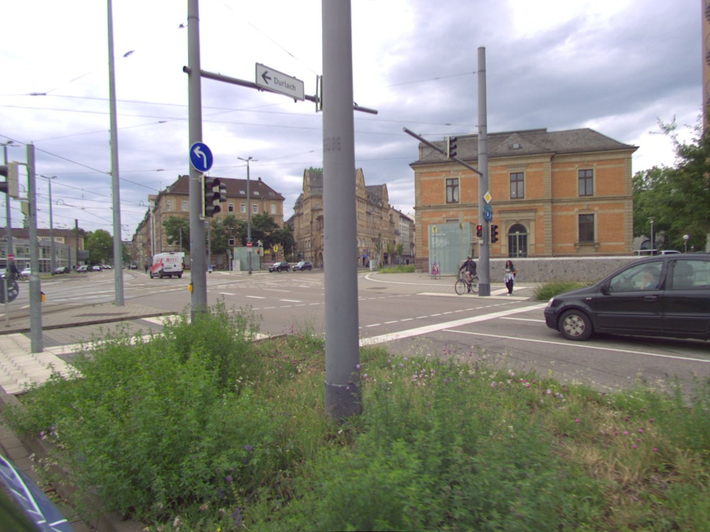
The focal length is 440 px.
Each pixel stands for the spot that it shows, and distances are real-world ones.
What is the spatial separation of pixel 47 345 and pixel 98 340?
2.66 feet

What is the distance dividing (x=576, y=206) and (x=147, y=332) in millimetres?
40347

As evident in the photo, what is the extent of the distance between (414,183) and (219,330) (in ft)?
125

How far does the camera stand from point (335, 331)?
30.3ft

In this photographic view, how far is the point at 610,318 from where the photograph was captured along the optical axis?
728cm

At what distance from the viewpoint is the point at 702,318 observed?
20.8 feet

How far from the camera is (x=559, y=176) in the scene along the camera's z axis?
134ft

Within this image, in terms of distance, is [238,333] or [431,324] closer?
[238,333]

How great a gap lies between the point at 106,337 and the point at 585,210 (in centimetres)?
4134

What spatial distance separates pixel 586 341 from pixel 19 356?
953 centimetres

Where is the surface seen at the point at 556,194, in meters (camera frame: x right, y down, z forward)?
(19.06, -6.57, 41.01)

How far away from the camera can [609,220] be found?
39621 mm

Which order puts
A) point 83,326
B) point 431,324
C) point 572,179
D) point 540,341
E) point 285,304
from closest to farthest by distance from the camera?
point 540,341 < point 431,324 < point 83,326 < point 285,304 < point 572,179

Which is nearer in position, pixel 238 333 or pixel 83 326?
pixel 238 333

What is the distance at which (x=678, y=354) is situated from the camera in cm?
615

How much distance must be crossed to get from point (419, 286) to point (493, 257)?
17668 mm

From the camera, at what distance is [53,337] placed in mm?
9297

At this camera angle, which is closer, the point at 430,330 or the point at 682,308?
the point at 682,308

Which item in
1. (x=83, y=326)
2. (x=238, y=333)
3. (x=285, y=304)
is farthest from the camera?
(x=285, y=304)

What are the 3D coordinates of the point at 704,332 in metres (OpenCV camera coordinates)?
(5.22, 0.97, 6.41)

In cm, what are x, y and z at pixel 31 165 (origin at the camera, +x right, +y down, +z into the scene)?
(-549, -167, 776)

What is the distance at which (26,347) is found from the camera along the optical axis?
27.3 ft

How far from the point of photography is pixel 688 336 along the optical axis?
6569 millimetres
